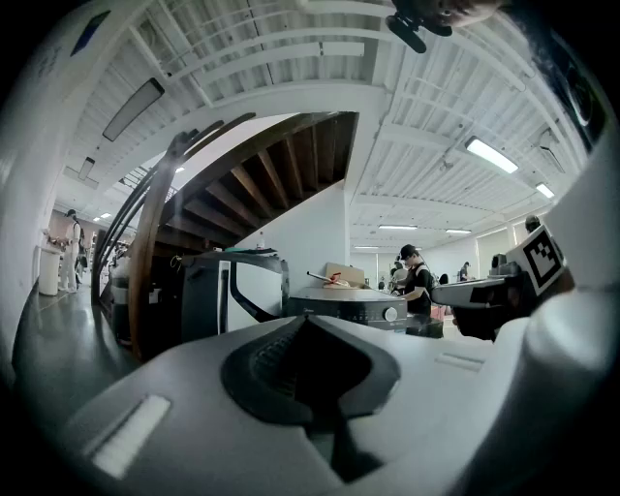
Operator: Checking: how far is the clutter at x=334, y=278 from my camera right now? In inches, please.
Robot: About 59.6 in
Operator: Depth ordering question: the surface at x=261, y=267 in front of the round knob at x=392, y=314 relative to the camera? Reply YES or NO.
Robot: NO
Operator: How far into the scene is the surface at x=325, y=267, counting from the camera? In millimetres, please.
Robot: About 2177 mm
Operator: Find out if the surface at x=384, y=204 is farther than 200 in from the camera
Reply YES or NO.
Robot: NO
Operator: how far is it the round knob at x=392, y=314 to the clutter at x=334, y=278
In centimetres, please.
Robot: About 92.7 cm
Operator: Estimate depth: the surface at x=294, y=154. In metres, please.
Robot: About 1.436 m
